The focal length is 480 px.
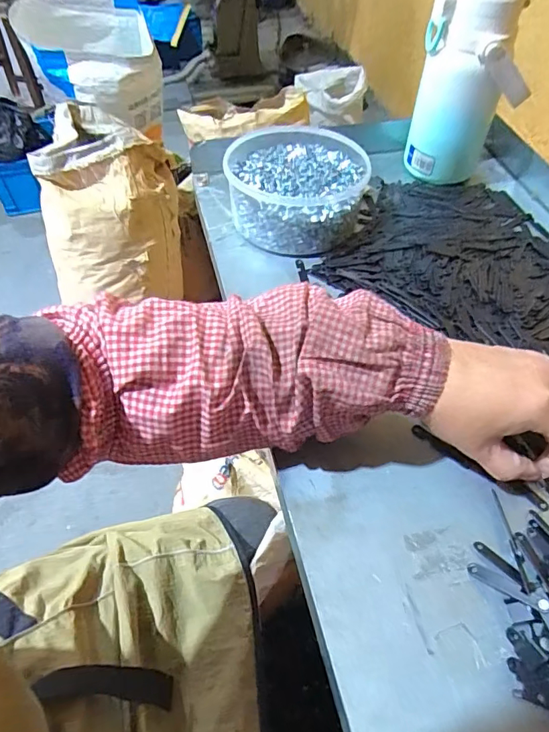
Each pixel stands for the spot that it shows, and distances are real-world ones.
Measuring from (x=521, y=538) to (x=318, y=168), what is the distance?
1.354 ft

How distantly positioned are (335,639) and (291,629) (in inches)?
29.74

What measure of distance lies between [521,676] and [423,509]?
0.112 meters

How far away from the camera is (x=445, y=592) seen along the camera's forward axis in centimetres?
29.4

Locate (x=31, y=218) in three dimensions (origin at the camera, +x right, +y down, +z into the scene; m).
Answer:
(-0.960, -0.577, 1.994)

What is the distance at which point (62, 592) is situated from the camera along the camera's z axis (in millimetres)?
472

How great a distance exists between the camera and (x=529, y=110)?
160.5cm

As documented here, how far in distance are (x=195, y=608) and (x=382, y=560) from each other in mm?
310

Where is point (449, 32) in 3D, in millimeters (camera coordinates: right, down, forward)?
(179, -337, 512)

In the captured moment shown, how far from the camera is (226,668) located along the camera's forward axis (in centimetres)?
47.7

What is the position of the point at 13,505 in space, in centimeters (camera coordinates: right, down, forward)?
(-65.1, 35.2, 119.5)

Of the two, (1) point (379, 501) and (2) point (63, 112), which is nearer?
(1) point (379, 501)

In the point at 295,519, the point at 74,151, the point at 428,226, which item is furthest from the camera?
the point at 74,151

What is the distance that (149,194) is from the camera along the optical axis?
1.204 meters

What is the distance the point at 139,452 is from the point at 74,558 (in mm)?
307

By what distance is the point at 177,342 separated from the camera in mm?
299

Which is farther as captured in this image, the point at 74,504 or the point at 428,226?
the point at 74,504

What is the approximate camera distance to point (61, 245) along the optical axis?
45.42 inches

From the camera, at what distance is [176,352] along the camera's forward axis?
297 mm

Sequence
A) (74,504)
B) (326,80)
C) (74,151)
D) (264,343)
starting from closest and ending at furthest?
(264,343) < (74,151) < (74,504) < (326,80)

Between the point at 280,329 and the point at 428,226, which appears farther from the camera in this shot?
the point at 428,226

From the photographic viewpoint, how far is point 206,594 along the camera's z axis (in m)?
0.531

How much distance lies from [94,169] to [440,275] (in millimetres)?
918
